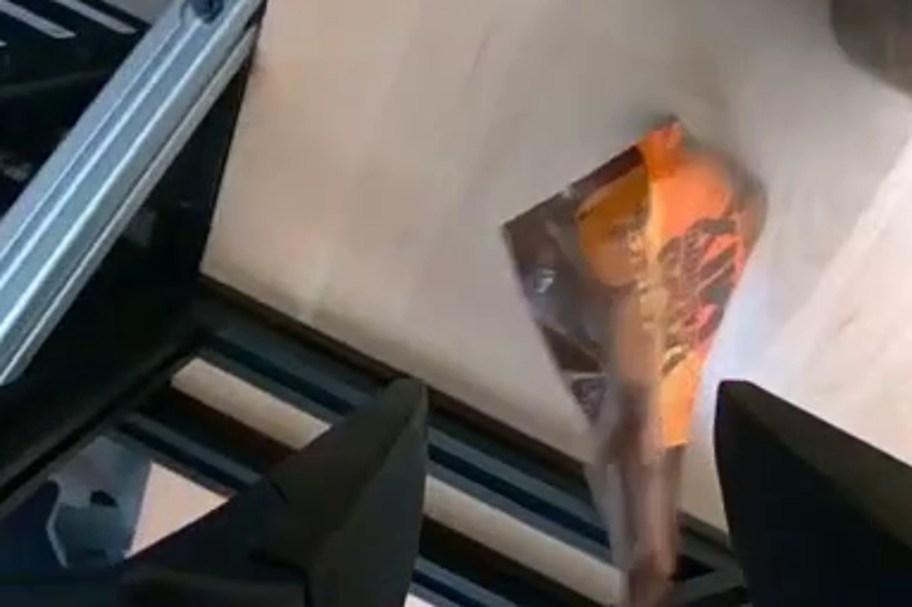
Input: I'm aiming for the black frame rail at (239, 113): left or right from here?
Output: left
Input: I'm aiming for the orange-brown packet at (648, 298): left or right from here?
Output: right
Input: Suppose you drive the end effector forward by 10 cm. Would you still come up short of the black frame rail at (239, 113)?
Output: yes
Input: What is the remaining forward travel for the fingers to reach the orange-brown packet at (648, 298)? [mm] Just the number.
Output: 21
